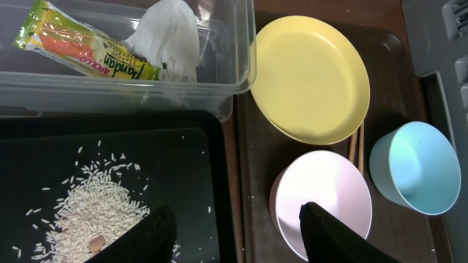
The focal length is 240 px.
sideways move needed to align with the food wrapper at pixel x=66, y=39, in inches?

6.7 inches left

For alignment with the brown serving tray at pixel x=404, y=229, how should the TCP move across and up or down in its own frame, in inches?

9.3 inches right / 7.7 inches down

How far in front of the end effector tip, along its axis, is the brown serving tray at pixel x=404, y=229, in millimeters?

around 166 millimeters

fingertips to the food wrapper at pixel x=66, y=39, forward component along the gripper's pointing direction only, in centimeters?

around 18.3 centimeters

